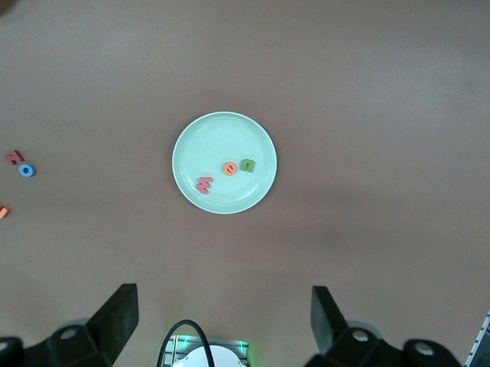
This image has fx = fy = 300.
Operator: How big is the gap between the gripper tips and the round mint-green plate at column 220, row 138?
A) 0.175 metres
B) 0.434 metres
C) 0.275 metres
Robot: B
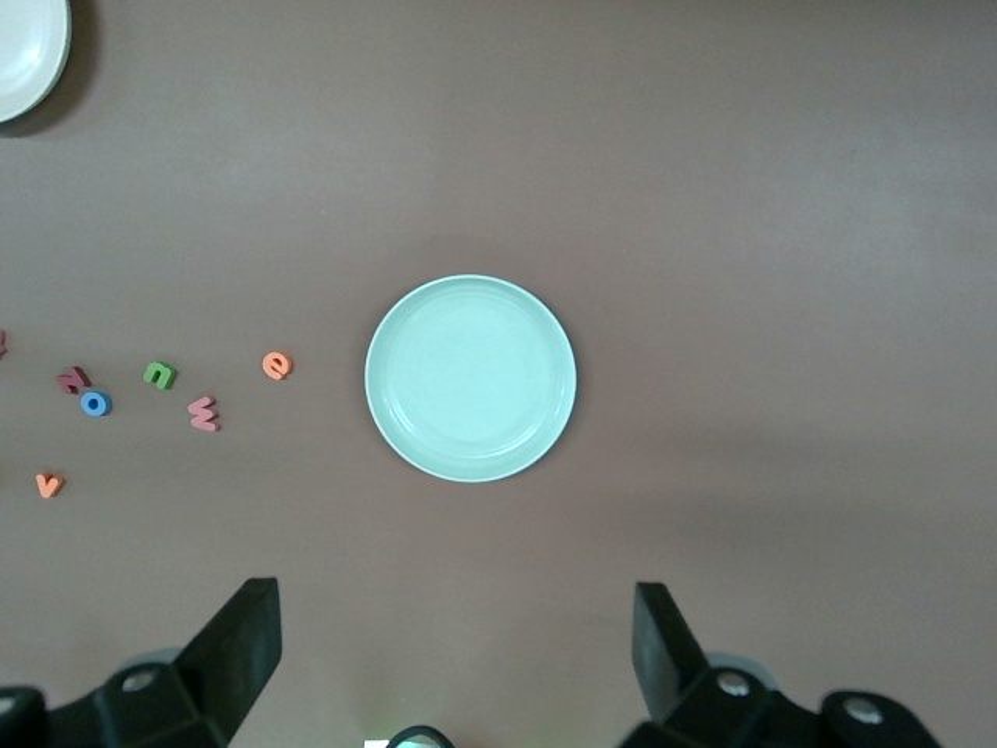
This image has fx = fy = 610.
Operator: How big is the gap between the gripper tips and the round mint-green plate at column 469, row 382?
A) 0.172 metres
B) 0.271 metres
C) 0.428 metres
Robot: C
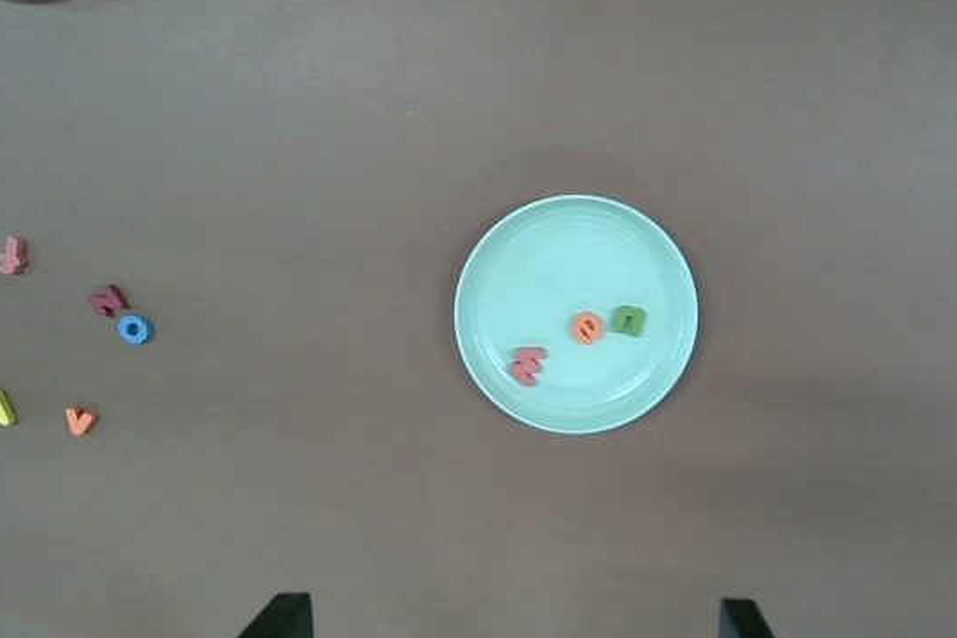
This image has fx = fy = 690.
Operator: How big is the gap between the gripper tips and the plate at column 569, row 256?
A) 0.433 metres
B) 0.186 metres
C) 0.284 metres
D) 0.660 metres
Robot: A
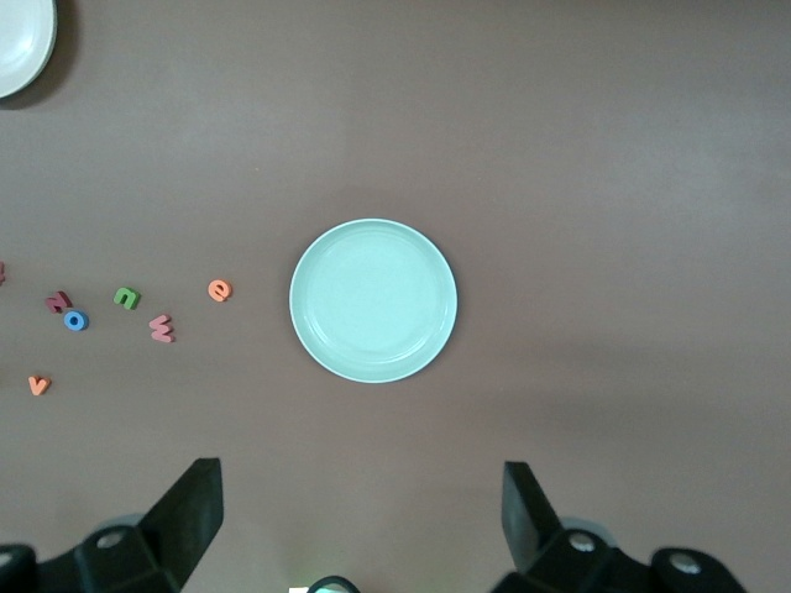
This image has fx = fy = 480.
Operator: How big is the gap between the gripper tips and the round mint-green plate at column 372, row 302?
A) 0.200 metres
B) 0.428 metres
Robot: B
